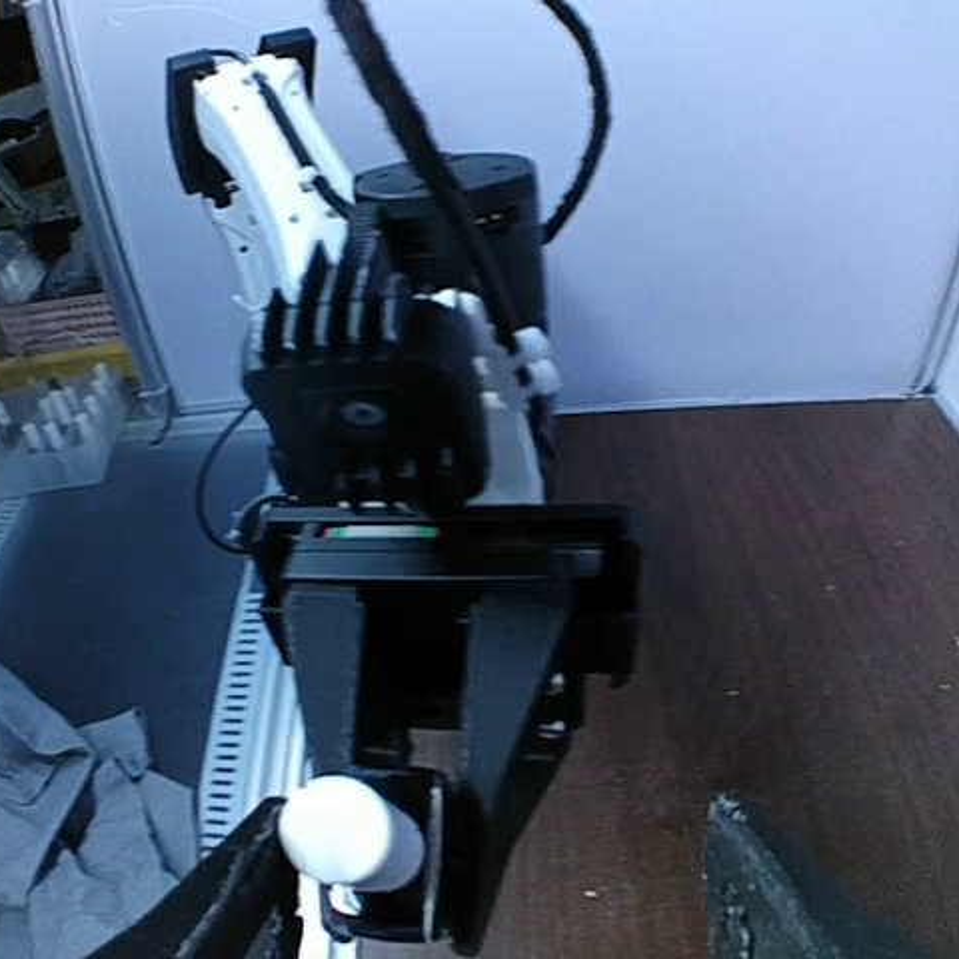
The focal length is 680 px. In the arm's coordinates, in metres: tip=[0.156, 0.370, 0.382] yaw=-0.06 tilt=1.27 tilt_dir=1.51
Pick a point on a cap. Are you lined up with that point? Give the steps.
Cap: pixel (350, 836)
Spot straight below the gripper: (508, 890)
Error right in the image ≈ -0.021 m
Error up in the image ≈ -0.004 m
Image right, in the arm's axes = (cos(yaw), sin(yaw)) = (cos(-0.06), sin(-0.06)) = (0.998, -0.060)
Image up, in the arm's axes = (-sin(yaw), cos(yaw)) = (0.060, 0.998)
Move = error right × image right + error up × image up = -0.021 × (0.998, -0.060) + (-0.004) × (0.060, 0.998) = (-0.021, -0.003) m
Target = tip + move = (0.156, 0.370) + (-0.021, -0.003) = (0.135, 0.367) m
Length of the move = √((-0.021)² + (-0.003)²) = 0.021 m
Lined up (within 0.02 m)? 0.021 ≥ 0.02, so no
